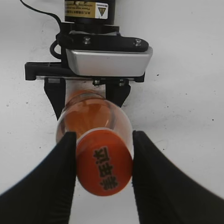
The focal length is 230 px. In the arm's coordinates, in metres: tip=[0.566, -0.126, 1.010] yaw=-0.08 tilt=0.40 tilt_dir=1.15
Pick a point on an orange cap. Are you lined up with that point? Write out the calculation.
Orange cap: at (104, 161)
Spot straight below the gripper: (105, 151)
Gap right in the picture ≈ -0.003 m
Gap up in the picture ≈ 0.001 m
Picture right, in the arm's axes = (cos(yaw), sin(yaw)) = (cos(-0.08), sin(-0.08)) = (0.997, -0.080)
Picture up, in the arm's axes = (-sin(yaw), cos(yaw)) = (0.080, 0.997)
Move = gap right × picture right + gap up × picture up = -0.003 × (0.997, -0.080) + 0.001 × (0.080, 0.997) = (-0.003, 0.001) m
Goal = tip + move = (0.566, -0.126) + (-0.003, 0.001) = (0.563, -0.125) m
Length of the move = √((-0.003)² + 0.001²) = 0.003 m
Lined up (within 0.02 m)? 0.003 < 0.02, so yes
